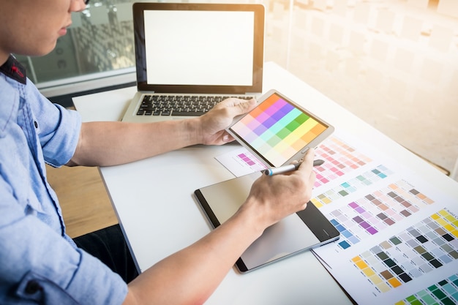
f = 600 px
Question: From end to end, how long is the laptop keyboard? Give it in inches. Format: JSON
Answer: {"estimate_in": 10.4}

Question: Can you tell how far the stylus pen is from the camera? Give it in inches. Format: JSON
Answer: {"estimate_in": 42.4}

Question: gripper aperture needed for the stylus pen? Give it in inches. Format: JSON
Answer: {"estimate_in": 0.5}

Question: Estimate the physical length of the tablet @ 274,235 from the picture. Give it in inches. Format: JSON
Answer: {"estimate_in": 10.4}

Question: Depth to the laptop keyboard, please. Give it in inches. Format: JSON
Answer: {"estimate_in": 54.8}

